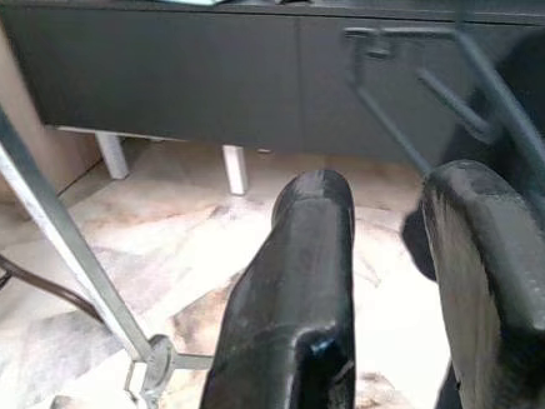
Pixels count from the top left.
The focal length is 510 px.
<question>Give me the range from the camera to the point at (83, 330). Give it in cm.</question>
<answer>Approximately 114.3cm.</answer>
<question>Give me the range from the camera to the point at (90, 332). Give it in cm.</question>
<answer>Approximately 113.8cm.</answer>
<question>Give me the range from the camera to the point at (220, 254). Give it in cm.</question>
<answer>Approximately 132.5cm.</answer>
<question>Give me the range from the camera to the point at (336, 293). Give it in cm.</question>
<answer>Approximately 6.7cm.</answer>
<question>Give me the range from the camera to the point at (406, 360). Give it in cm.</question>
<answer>Approximately 100.7cm.</answer>
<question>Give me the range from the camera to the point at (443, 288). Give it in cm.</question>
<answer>Approximately 8.9cm.</answer>
